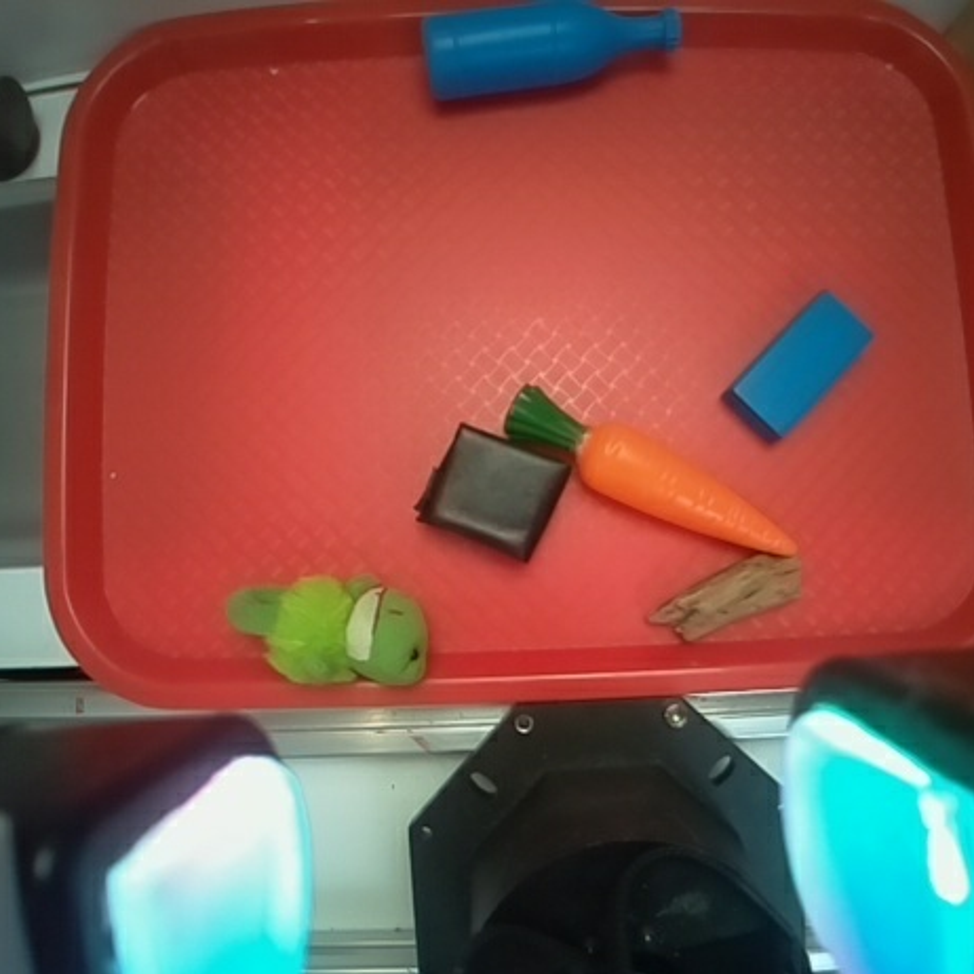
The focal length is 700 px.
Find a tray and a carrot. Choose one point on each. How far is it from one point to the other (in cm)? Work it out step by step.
Tray: pixel (332, 256), depth ≈ 29.2 cm
Carrot: pixel (677, 485), depth ≈ 27.1 cm
Difference across the image ≈ 17.3 cm
Depth difference = 29.2 − 27.1 = 2.1 cm
Distance = √(difference across the image² + depth difference²) = √(17.3² + 2.1²) = 17.4 cm
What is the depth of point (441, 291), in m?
0.292
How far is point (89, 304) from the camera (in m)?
0.283
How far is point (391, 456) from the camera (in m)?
0.287
